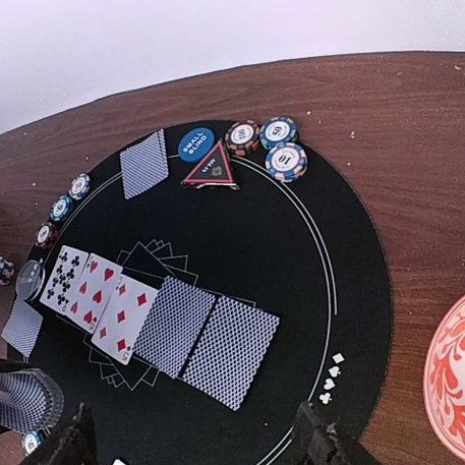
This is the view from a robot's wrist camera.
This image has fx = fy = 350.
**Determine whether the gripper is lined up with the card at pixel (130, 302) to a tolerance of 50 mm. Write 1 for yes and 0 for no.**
0

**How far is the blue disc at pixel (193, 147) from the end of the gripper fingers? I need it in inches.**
13.7 in

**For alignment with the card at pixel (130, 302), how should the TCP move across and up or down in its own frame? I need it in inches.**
left by 2.6 in, down by 4.5 in

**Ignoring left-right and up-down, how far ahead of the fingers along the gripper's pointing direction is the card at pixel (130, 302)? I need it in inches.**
9.3 in

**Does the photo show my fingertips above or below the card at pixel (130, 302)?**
below

